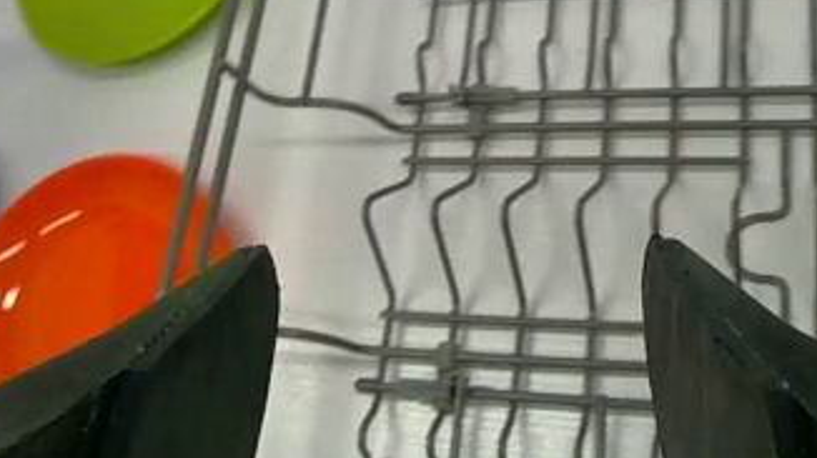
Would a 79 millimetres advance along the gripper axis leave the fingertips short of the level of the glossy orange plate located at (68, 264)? yes
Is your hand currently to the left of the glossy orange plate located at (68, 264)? no
